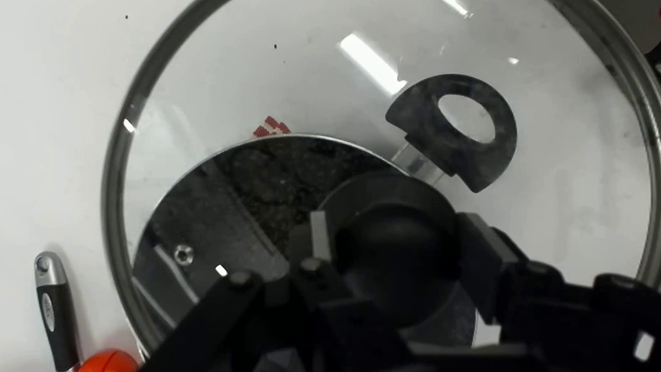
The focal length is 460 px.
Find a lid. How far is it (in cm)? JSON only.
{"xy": [482, 103], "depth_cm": 29.0}
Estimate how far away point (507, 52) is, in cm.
39.0
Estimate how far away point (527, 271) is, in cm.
12.4
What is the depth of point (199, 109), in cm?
43.0
